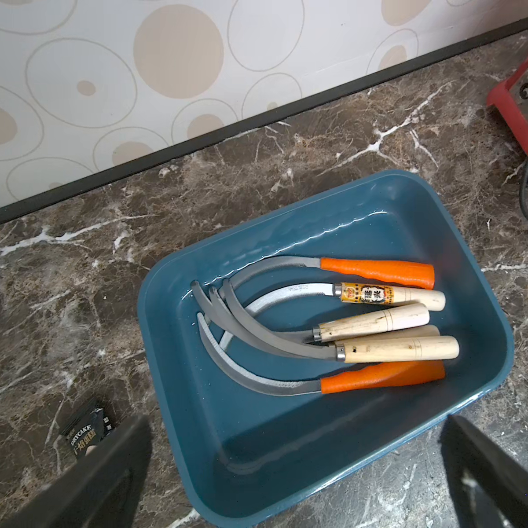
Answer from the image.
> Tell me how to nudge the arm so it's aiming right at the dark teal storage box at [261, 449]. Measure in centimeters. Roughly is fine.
4 centimetres left / 23 centimetres down
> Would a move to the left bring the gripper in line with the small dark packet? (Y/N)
Y
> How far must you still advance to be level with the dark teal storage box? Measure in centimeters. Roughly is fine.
14 centimetres
